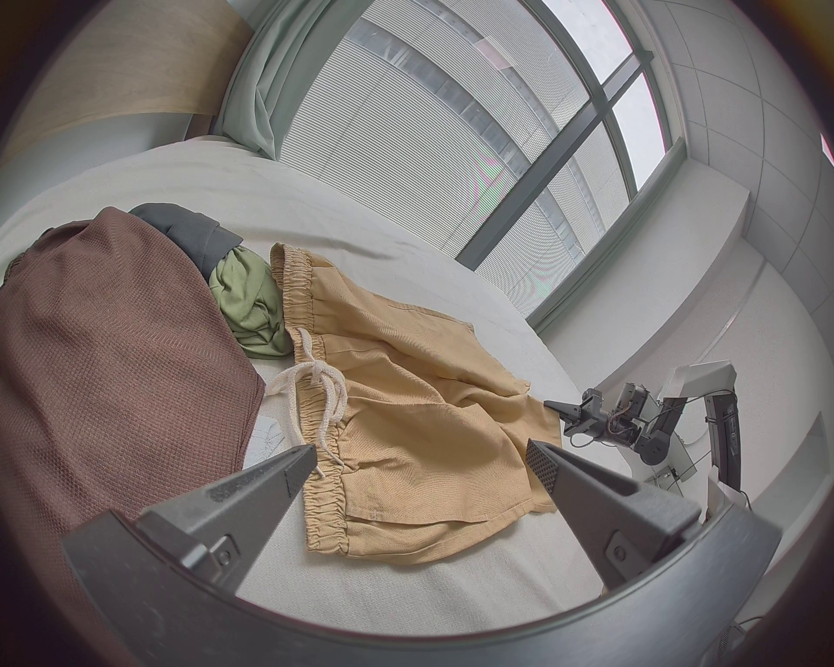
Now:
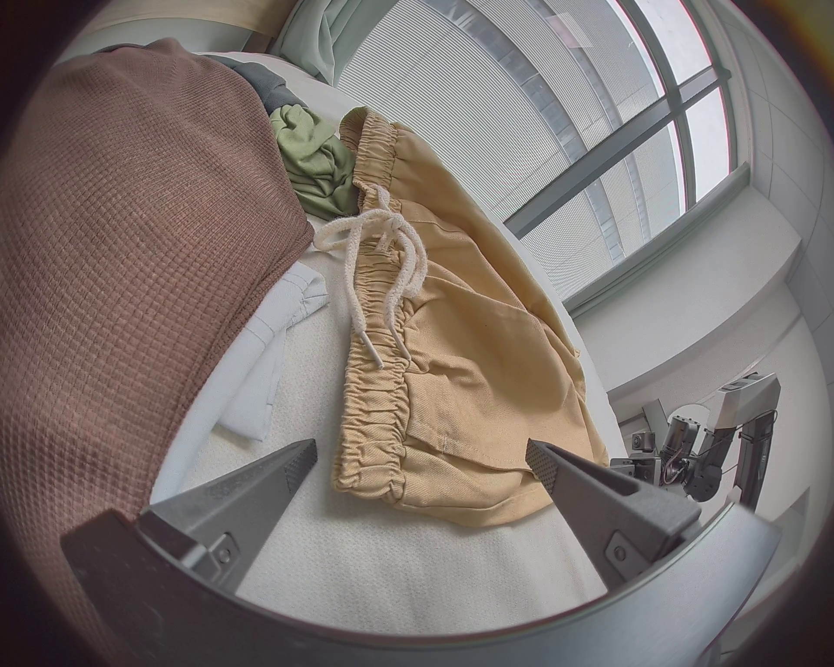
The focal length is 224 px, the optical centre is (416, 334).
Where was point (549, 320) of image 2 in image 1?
[477, 382]
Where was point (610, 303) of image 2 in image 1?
[578, 303]
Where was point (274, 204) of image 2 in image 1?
[232, 379]
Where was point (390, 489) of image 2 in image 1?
[339, 547]
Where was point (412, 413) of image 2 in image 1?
[347, 502]
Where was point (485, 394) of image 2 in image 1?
[413, 469]
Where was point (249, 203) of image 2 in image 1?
[217, 391]
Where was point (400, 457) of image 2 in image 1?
[344, 528]
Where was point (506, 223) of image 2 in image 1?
[462, 252]
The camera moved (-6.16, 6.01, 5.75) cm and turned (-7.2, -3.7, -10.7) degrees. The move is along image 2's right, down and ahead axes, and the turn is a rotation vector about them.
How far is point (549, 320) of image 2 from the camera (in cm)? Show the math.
Match in image 1: (477, 382)
Lens distortion: too large to triangulate
Depth by eye ≈ 24.7 cm
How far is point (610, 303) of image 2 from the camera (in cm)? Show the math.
Match in image 1: (578, 303)
Lens distortion: too large to triangulate
Depth by eye ≈ 157.5 cm
